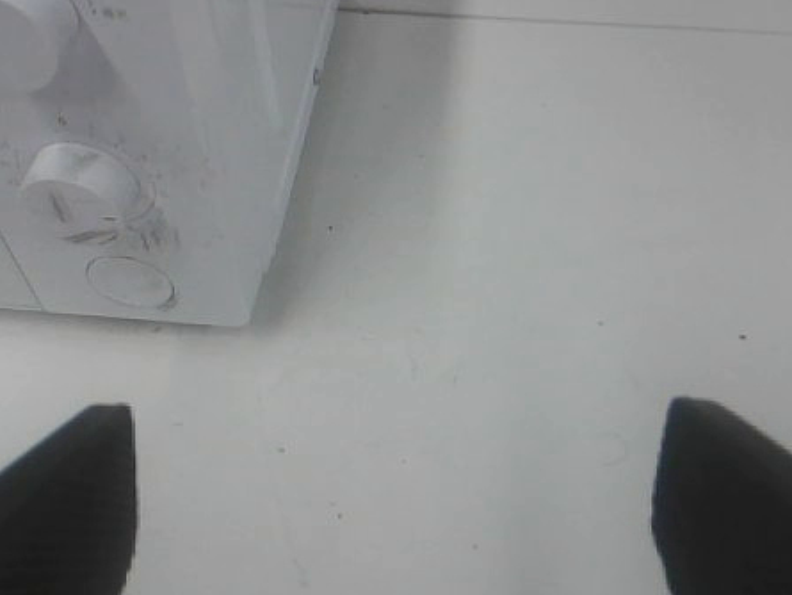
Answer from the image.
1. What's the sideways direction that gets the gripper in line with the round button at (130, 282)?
Left
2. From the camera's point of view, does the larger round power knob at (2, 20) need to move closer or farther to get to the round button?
Farther
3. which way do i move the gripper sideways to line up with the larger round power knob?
Left
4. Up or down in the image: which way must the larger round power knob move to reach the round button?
Down
